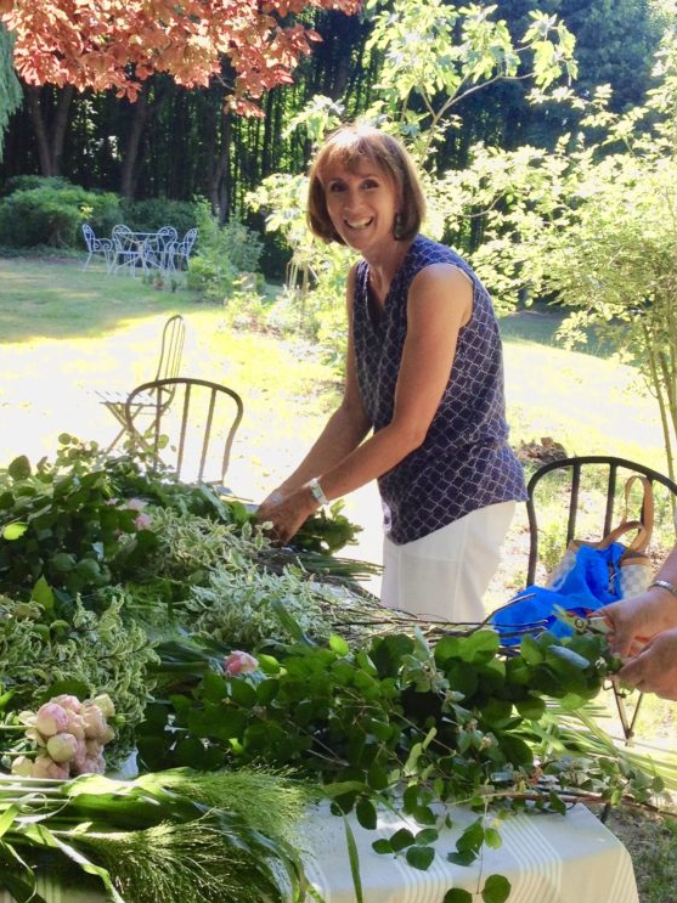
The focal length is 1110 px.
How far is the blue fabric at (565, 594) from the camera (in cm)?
195.4
